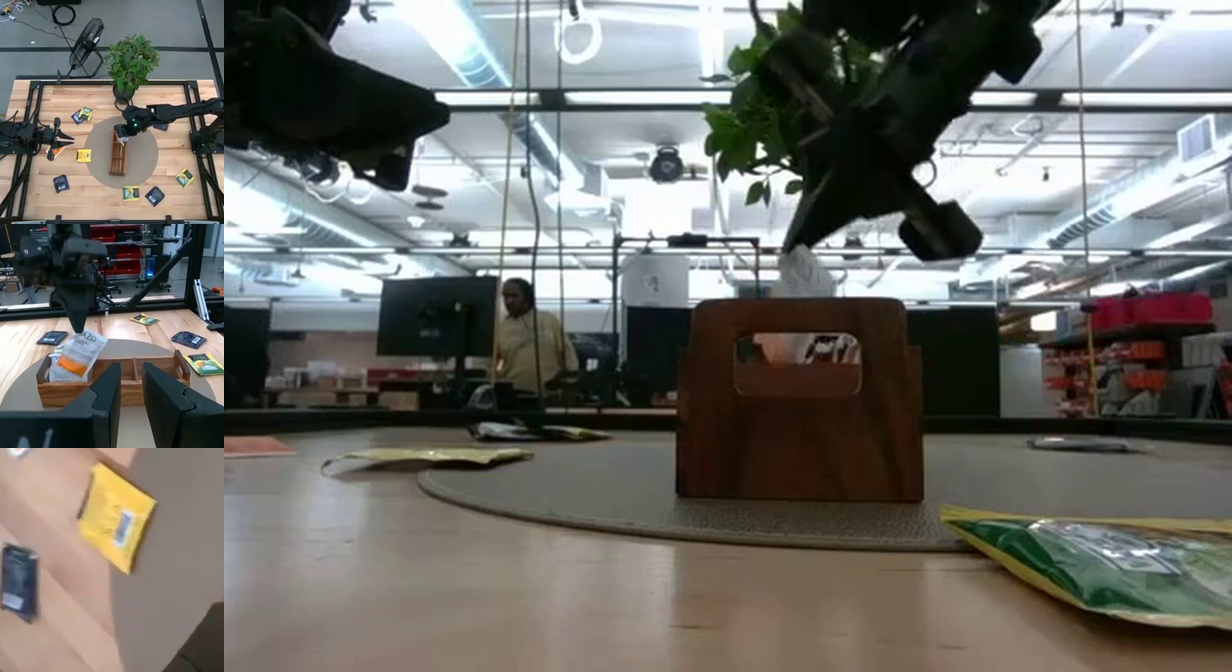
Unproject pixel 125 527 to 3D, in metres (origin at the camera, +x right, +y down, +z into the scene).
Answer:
(0.011, -0.025, 0.304)

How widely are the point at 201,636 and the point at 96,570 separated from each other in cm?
27.3

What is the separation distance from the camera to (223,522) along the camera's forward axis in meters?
0.245

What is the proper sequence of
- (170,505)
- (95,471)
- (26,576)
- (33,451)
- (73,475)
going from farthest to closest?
1. (26,576)
2. (33,451)
3. (73,475)
4. (95,471)
5. (170,505)

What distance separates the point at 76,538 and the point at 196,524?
13.6cm

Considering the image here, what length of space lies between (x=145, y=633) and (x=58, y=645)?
0.129 meters

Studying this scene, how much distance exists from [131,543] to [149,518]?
0.079ft

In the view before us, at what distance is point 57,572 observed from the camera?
39.7 centimetres

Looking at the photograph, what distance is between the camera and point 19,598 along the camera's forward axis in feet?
1.447

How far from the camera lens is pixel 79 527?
1.154 feet

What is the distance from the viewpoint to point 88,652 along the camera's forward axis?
0.375 m

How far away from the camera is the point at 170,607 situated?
0.952 ft

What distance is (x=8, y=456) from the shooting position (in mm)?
435

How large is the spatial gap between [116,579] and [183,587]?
7.1cm

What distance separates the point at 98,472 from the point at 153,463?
56 mm

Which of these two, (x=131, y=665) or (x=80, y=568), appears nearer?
(x=131, y=665)

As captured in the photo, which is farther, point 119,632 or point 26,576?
point 26,576

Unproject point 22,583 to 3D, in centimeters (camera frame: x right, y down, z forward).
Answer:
(-9.0, 2.4, 43.6)

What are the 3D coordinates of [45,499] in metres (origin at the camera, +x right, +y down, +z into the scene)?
(-0.061, -0.058, 0.395)

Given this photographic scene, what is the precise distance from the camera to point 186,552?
0.271m

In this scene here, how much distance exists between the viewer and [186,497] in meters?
0.265

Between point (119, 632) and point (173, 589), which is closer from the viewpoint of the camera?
point (173, 589)

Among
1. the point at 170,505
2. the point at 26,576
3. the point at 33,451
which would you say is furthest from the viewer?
the point at 26,576
